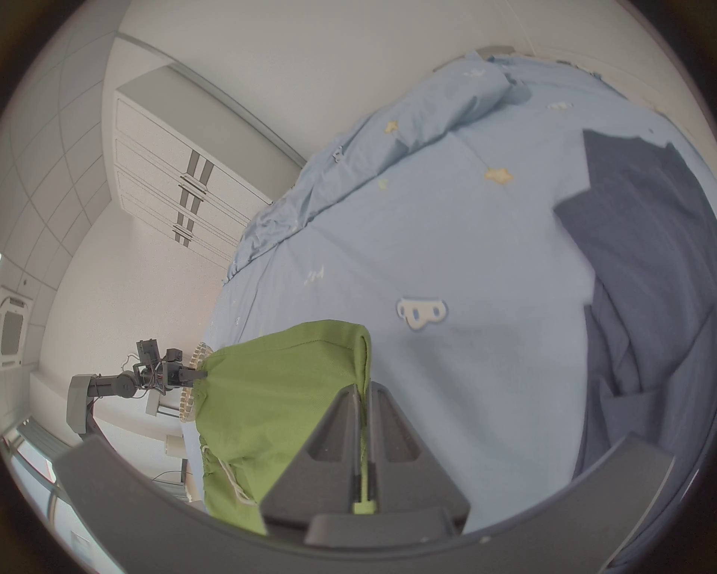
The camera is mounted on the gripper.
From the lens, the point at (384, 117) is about 14.5 in away.
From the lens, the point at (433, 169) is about 10.8 in away.
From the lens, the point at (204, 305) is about 85.3 in away.
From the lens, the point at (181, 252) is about 71.0 in away.
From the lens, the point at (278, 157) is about 49.4 in away.
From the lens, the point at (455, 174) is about 9.3 in away.
